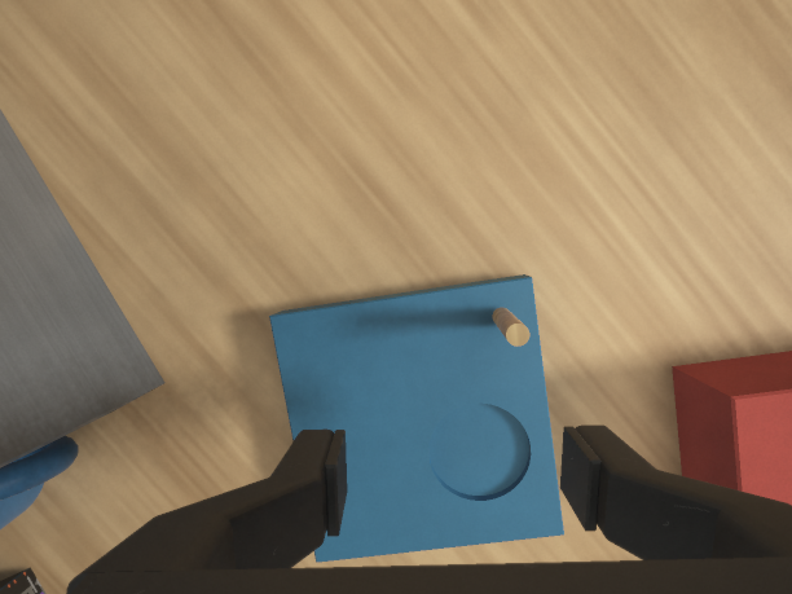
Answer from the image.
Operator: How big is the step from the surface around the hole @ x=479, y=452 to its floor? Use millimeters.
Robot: 4mm
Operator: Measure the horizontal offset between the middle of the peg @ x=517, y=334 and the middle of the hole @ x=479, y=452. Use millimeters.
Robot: 49mm
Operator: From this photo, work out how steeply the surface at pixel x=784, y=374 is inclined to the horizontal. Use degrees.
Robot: 90°
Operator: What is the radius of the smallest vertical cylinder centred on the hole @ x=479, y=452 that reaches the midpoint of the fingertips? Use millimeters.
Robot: 26mm
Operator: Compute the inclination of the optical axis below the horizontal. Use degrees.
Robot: 82°
